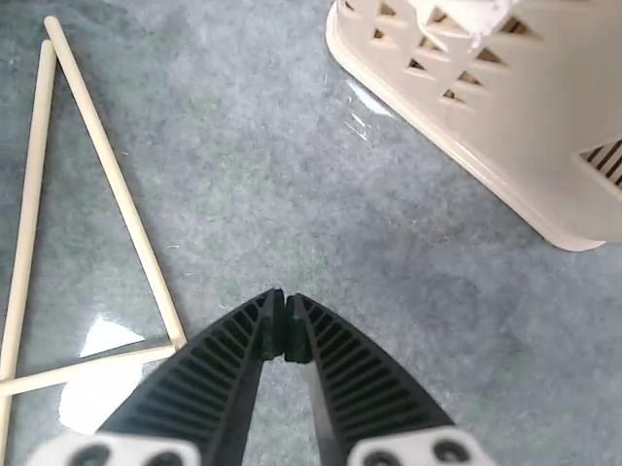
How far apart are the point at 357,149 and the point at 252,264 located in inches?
2.50

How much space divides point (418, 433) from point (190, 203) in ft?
0.432

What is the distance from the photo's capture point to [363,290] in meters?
0.178

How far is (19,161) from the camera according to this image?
17.7cm

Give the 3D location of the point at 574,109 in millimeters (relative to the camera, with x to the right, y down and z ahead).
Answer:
(61, -30, 106)

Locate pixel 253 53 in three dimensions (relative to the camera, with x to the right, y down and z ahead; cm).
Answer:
(-2.8, -7.4, 18.0)

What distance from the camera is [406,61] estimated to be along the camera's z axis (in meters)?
0.146

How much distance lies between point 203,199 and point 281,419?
0.094m

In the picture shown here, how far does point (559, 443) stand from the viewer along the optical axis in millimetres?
177

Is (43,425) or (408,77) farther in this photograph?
(43,425)

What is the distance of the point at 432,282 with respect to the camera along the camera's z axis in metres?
0.178

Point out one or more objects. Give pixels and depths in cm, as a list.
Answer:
- basket [505, 108]: 12.8 cm

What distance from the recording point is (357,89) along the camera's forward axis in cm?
18.0

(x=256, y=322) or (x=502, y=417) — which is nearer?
(x=256, y=322)

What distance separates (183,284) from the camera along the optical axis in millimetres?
177

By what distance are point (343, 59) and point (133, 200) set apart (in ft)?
0.334

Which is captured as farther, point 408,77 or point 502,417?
point 502,417

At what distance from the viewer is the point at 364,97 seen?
0.591 ft
